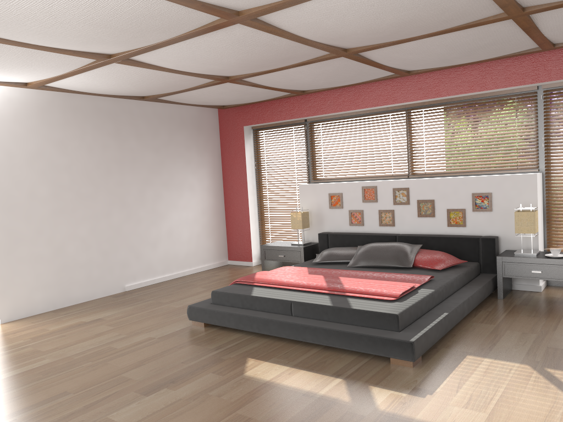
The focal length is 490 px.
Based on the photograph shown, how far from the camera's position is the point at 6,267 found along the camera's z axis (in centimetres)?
502

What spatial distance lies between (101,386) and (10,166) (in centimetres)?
292

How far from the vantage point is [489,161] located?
538 cm

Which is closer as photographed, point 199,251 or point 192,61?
point 192,61

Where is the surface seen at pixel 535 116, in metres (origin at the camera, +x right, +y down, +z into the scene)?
(2.65, -0.98, 5.08)

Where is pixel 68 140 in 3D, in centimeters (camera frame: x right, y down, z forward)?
(-243, -80, 556)

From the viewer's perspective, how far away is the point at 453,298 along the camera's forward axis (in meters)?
4.22

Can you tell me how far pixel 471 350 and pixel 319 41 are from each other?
2.59 metres

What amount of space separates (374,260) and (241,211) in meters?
2.85

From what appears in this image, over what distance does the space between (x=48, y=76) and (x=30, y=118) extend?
0.99 metres

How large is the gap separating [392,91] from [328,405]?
4075 mm

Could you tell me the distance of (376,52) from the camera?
4331mm

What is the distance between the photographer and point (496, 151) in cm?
540

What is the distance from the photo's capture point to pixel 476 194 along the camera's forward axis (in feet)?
17.2

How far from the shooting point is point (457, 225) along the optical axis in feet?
17.7

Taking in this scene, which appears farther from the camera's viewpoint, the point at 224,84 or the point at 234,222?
the point at 234,222

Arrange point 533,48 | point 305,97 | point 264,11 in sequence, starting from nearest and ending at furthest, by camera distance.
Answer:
point 264,11 → point 533,48 → point 305,97

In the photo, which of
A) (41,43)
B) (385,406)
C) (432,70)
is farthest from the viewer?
(432,70)

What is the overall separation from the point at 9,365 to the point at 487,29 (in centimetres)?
453

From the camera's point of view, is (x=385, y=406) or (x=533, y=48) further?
(x=533, y=48)

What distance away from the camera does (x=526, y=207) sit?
484cm

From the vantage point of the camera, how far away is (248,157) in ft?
24.0

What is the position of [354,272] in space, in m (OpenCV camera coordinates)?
(0.71, 0.60, 4.76)
